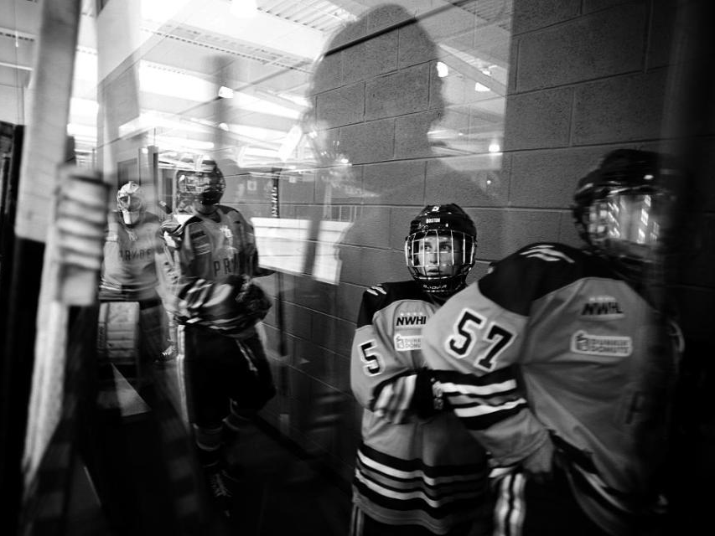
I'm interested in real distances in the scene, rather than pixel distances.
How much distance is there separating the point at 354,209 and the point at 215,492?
1.23m

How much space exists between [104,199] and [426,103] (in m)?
1.46

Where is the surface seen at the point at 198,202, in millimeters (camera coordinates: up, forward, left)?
(263, 1681, 637)

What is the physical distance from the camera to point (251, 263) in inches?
76.0

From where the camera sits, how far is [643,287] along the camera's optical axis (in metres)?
0.65

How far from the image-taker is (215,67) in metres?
1.76

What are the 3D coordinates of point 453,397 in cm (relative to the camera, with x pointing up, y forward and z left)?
(-27, 92, -20)

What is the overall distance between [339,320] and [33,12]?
5.77 ft

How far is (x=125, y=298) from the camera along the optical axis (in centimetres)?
52

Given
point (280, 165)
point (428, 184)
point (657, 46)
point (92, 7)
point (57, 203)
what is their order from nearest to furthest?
point (57, 203) → point (92, 7) → point (657, 46) → point (428, 184) → point (280, 165)

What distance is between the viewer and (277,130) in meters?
2.08

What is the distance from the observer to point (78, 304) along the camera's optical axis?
0.31 metres

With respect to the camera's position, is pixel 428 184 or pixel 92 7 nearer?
pixel 92 7

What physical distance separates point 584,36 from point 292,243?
1.47 metres

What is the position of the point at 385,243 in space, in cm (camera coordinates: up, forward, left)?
(10, 178, -12)

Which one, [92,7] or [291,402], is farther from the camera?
[291,402]

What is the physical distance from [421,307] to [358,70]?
113cm

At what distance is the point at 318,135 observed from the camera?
2027 millimetres

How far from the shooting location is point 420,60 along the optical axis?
160 centimetres

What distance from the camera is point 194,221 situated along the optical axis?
5.44 feet

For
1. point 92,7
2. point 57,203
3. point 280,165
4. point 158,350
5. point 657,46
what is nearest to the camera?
point 57,203

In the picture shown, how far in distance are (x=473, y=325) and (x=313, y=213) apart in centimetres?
135

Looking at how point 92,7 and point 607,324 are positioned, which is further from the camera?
point 607,324
